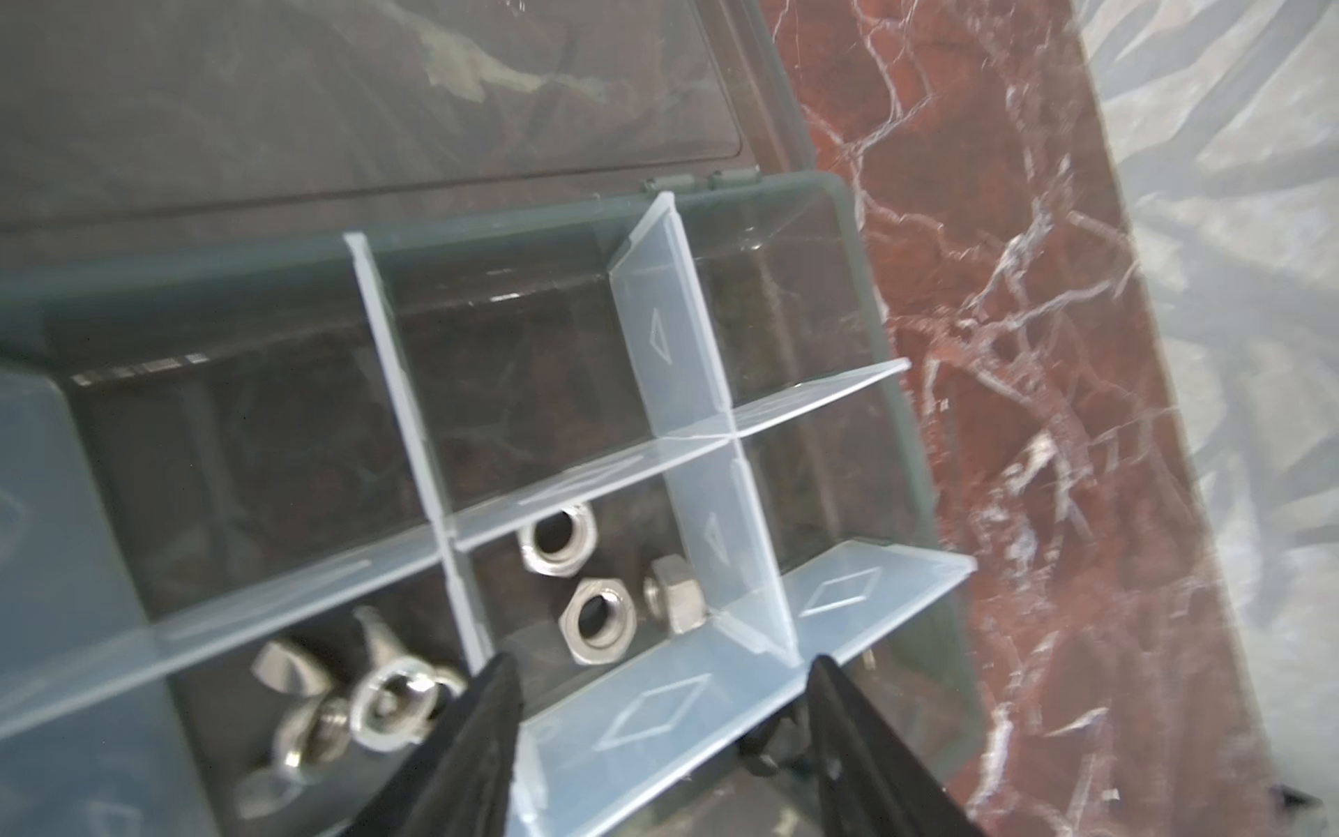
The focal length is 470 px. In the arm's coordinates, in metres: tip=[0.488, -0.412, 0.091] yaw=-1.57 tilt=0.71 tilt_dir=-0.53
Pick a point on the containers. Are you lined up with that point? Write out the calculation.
Containers: pixel (681, 326)
Where the gripper would land if lowered straight down: (583, 612)
Error right in the image ≈ 0.016 m
Error up in the image ≈ 0.079 m
Image right, in the arm's axes = (cos(yaw), sin(yaw)) = (cos(-1.57), sin(-1.57)) = (0.001, -1.000)
Image up, in the arm's axes = (-sin(yaw), cos(yaw)) = (1.000, 0.001)
Move = error right * image right + error up * image up = 0.016 * (0.001, -1.000) + 0.079 * (1.000, 0.001) = (0.079, -0.016) m
Target = tip + move = (0.488, -0.412) + (0.079, -0.016) = (0.567, -0.428) m
Distance to move = sqrt(0.079^2 + (-0.016)^2) = 0.081 m
Lined up (within 0.02 m)? 0.081 >= 0.02, so no
